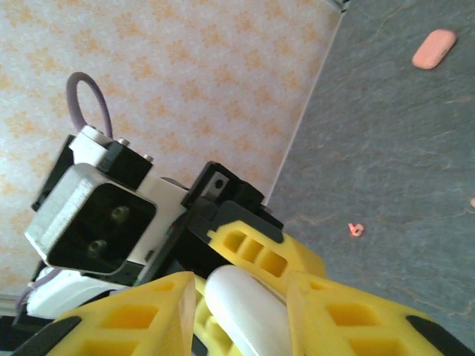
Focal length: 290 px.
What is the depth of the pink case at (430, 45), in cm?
49.1
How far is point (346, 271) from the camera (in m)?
0.49
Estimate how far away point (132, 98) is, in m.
0.68
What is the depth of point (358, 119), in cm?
57.7
